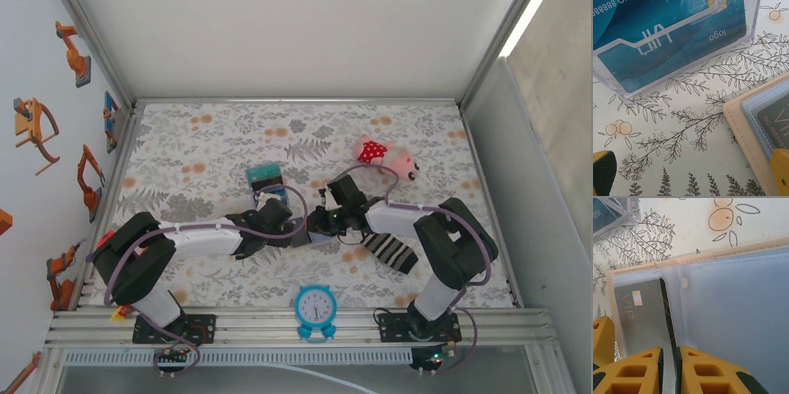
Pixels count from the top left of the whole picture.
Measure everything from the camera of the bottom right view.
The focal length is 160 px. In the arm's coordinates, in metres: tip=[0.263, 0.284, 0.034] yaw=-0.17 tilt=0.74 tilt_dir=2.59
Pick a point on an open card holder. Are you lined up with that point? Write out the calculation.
Open card holder: at (742, 321)
Where the gripper would land if lowered vertically: (686, 343)
Gap right in the image ≈ 0.033 m
Gap up in the image ≈ 0.023 m
Image right, in the arm's axes = (cos(yaw), sin(yaw)) = (cos(-0.17), sin(-0.17)) = (0.986, -0.169)
Image up, in the arm's axes = (-sin(yaw), cos(yaw)) = (0.169, 0.986)
Move = gap right × image right + gap up × image up = 0.033 × (0.986, -0.169) + 0.023 × (0.169, 0.986) = (0.036, 0.017) m
Target = tip + move = (0.263, 0.284) + (0.036, 0.017) = (0.299, 0.301) m
Distance to move = √(0.036² + 0.017²) = 0.040 m
Lined up (within 0.02 m)? 0.040 ≥ 0.02, so no
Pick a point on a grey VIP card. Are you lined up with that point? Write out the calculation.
Grey VIP card: at (642, 316)
Where the gripper would land if lowered vertically: (686, 343)
Gap right in the image ≈ -0.039 m
Gap up in the image ≈ 0.012 m
Image right, in the arm's axes = (cos(yaw), sin(yaw)) = (cos(-0.17), sin(-0.17)) = (0.986, -0.169)
Image up, in the arm's axes = (-sin(yaw), cos(yaw)) = (0.169, 0.986)
Move = gap right × image right + gap up × image up = -0.039 × (0.986, -0.169) + 0.012 × (0.169, 0.986) = (-0.036, 0.018) m
Target = tip + move = (0.263, 0.284) + (-0.036, 0.018) = (0.227, 0.302) m
Distance to move = √((-0.036)² + 0.018²) = 0.040 m
Lined up (within 0.02 m)? 0.040 ≥ 0.02, so no
